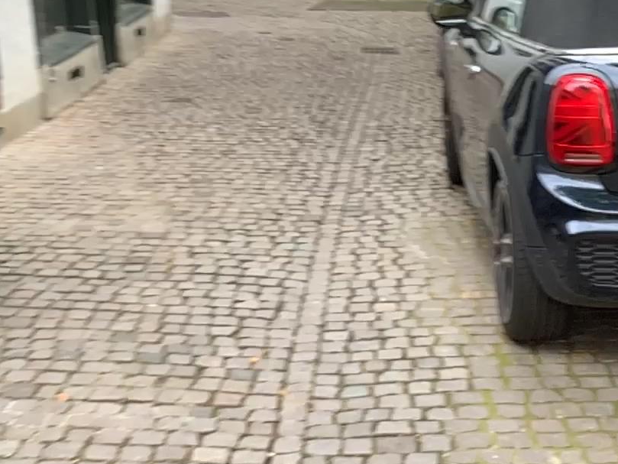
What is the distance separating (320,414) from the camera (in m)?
3.48

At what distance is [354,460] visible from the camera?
3.20 meters

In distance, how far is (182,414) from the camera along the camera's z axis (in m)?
3.51

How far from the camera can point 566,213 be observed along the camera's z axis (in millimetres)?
3597

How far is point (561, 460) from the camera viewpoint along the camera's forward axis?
311 cm

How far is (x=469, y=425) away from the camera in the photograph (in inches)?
132
